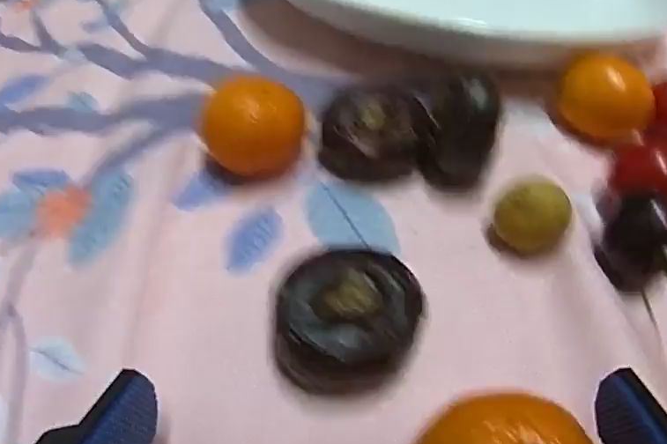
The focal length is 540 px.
Q1. gripper aperture needed for the dark round fruit at [346, 309]? In cm, please. Just the number.
A1. 3.7

Q2. how far is the red tomato at [655, 166] from the dark round fruit at [346, 309] in real life
In cm, please. Just the number.
A2. 11.8

Q3. What's the distance from my viewpoint to the red tomato at [655, 166]? In cm, please. Just the number.
A3. 17.0

Q4. In this picture, how far from the camera is the dark round fruit at [346, 309]? In cm, please. Just the number.
A4. 13.6

